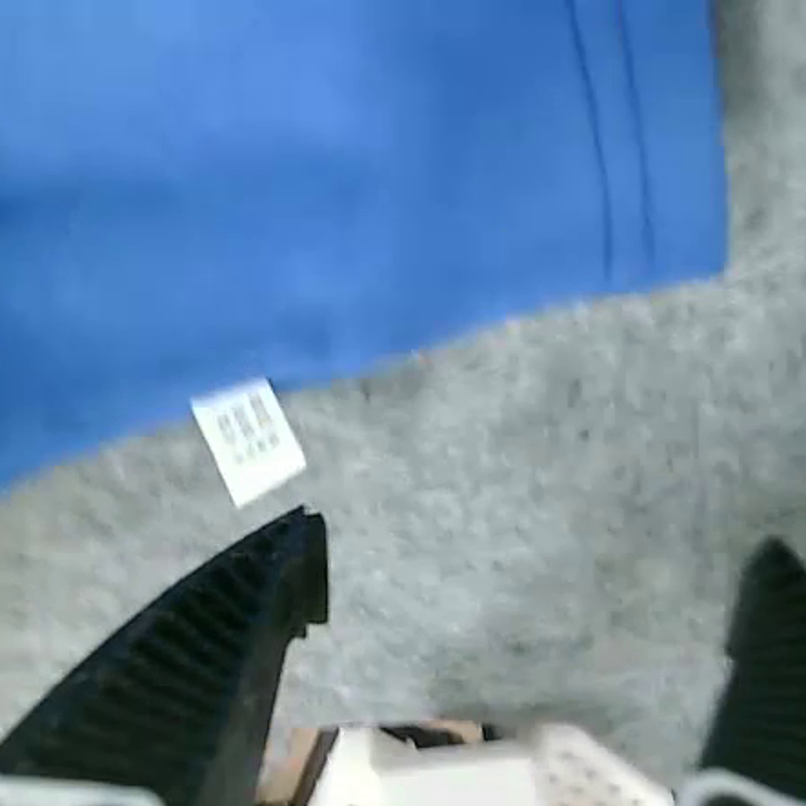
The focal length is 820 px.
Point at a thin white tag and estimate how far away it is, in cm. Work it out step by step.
Pixel: (250, 441)
Endpoints: (213, 455), (287, 420)
Apparent size = √((287 - 213)² + (455 - 420)²) = 82 px
Physical size ≈ 1.8 cm
Depth = focal length · physical size / apparent size = 820 · 1.8 / 82 = 18.0 cm
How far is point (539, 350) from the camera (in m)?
0.158
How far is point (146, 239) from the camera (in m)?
0.145
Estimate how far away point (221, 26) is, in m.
0.124
